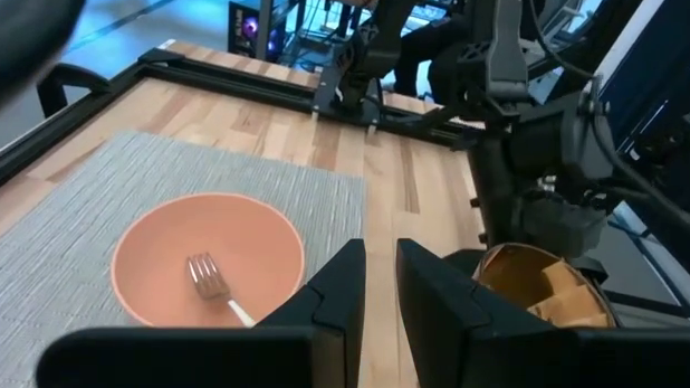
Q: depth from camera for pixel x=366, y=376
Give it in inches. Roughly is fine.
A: 13 in
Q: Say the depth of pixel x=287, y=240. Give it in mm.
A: 337 mm
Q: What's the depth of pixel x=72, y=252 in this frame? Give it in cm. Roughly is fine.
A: 35 cm
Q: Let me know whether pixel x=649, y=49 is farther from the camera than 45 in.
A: Yes
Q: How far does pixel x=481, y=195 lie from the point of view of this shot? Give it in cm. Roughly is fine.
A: 34 cm
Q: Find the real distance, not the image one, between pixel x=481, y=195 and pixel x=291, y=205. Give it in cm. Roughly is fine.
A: 24 cm
